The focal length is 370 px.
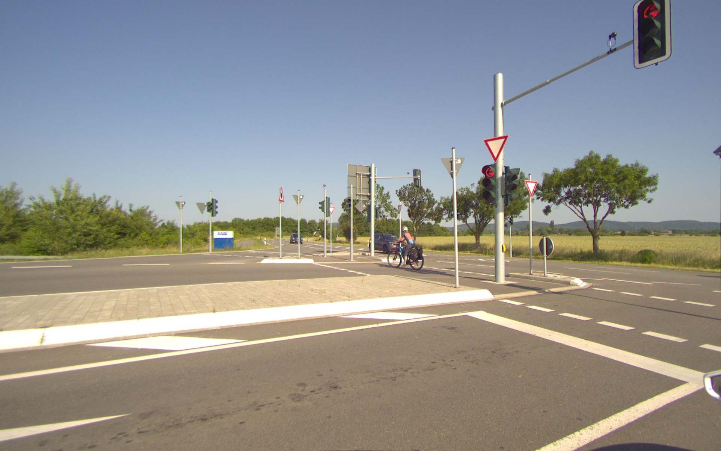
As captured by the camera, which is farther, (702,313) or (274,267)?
(274,267)

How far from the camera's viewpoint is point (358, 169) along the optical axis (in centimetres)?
2542

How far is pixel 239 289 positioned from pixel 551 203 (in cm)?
3593

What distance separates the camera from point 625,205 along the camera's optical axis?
34449 millimetres

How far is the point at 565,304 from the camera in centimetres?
743

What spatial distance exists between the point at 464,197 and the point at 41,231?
42.5 meters

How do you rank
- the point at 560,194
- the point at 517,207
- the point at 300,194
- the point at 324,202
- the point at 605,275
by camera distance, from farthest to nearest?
the point at 517,207 > the point at 560,194 > the point at 324,202 > the point at 300,194 > the point at 605,275

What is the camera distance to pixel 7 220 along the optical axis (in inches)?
1036

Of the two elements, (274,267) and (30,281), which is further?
(274,267)

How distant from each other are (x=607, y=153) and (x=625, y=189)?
3336 mm

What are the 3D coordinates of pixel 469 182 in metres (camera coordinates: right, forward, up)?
(13.62, 47.42, 5.60)

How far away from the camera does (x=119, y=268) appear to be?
11.7 meters

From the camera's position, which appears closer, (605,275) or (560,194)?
(605,275)

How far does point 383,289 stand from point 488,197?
5.00 metres

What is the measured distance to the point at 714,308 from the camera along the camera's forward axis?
7.37 m

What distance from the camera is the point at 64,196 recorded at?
27.5 meters

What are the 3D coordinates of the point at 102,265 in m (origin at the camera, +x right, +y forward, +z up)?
(-8.65, 12.26, -1.18)

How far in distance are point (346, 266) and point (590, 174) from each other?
26.4 metres

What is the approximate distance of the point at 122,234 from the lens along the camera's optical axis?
35.4 m

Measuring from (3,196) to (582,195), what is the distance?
171ft

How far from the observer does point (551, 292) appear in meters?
8.87

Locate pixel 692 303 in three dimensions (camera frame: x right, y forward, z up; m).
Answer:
(7.03, 7.89, -1.54)

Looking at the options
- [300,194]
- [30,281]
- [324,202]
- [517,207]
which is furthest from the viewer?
[517,207]
